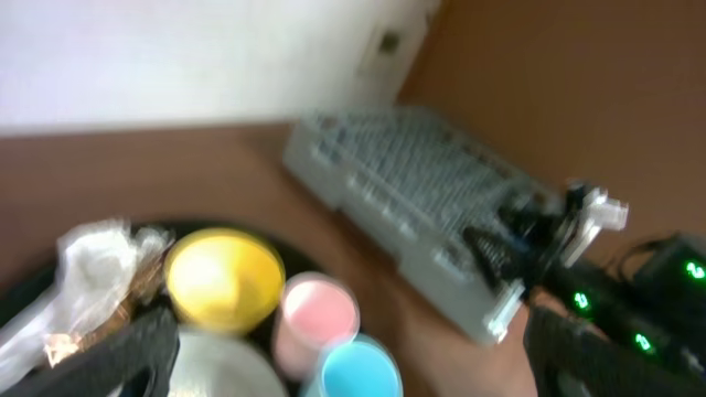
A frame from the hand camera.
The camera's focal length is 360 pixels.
(1) Tell me whether the black tray @ column 28, row 290 sits left of the fingers.
(1) No
(2) Yes
Solution: (2) Yes
(2) Depth estimate for the small pink cup @ column 317, row 324, please.
(1) 18.3 cm
(2) 9.4 cm
(3) 69.6 cm
(4) 35.7 cm
Solution: (4) 35.7 cm
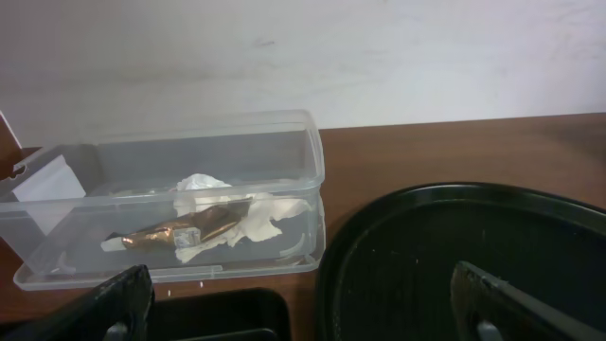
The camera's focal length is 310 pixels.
(3) Tell me whether the round black tray @ column 528, row 233 sits left of the fingers.
(1) Yes
(2) No
Solution: (2) No
(4) Depth estimate for the round black tray @ column 528, row 233, please.
(1) 205.6 cm
(2) 34.1 cm
(3) 62.1 cm
(4) 113.0 cm
Solution: (2) 34.1 cm
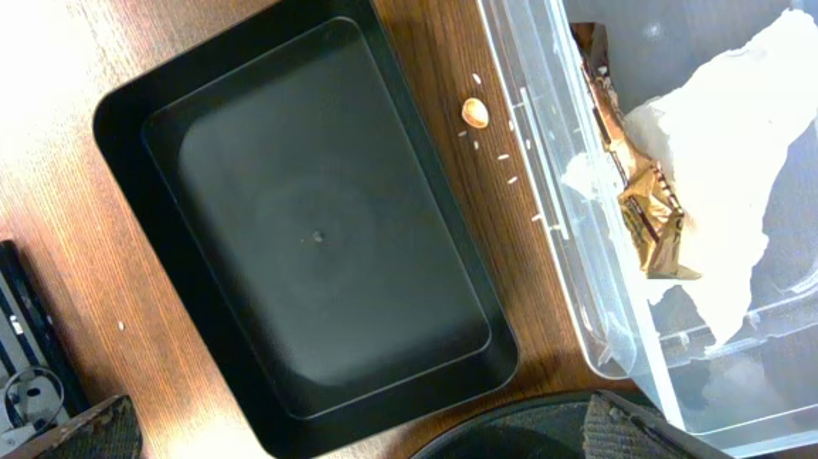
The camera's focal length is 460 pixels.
(5) Tell me whether the tray @ column 265, row 142 sits left of the fingers.
(1) Yes
(2) No
Solution: (1) Yes
(6) Depth estimate for the tray @ column 265, row 142, please.
(1) 13.2 cm
(2) 31.4 cm
(3) 20.4 cm
(4) 48.5 cm
Solution: (2) 31.4 cm
